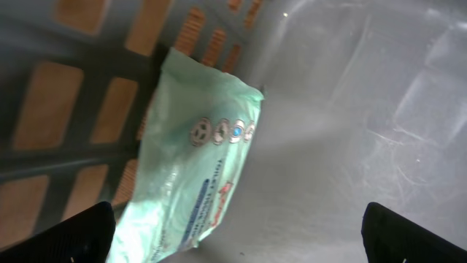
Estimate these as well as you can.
### What vertical correction in the tool frame aligns the tool tip with the teal packet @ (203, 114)? Reply in plain English.
That's 3.0 cm up, gripper frame.

### To grab the teal packet, do I steer left or right? Reply in plain English.
From what I can see, left.

### I'd like the distance from the camera to the teal packet. Reply in plain English.
Maybe 11.2 cm.

